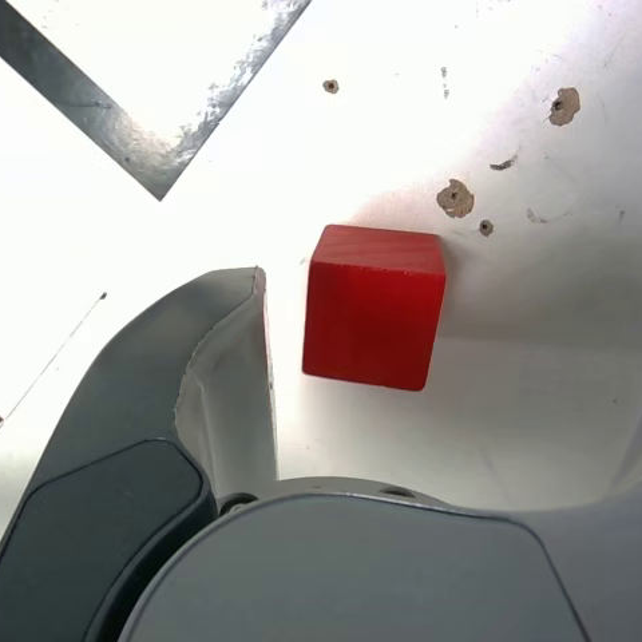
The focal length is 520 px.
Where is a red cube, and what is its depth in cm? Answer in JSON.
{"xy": [375, 305], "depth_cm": 15.5}
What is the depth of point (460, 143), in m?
0.167
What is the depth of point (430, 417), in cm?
21.4
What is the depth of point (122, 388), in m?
0.085
